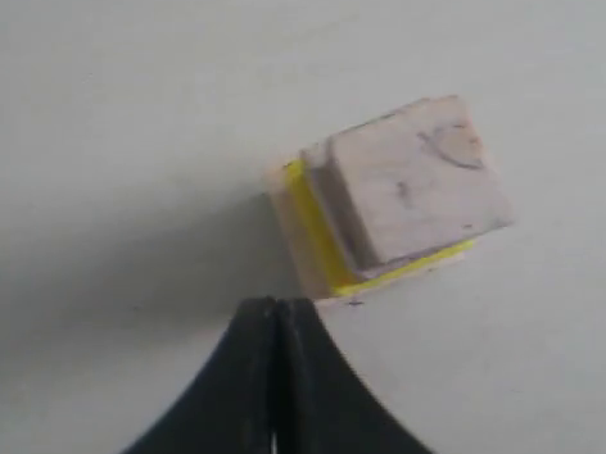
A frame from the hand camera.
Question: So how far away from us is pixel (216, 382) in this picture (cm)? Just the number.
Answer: 8.7

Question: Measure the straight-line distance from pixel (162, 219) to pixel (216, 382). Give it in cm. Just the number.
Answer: 32.5

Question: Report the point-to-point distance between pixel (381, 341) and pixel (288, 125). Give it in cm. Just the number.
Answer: 14.9

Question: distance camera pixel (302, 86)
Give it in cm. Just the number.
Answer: 41.4

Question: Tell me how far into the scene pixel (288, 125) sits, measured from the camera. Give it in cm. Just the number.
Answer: 41.0

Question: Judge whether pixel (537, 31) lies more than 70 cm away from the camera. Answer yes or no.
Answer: No

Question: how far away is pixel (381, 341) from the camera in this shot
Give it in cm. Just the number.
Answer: 39.5

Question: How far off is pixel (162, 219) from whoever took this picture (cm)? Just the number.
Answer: 40.1

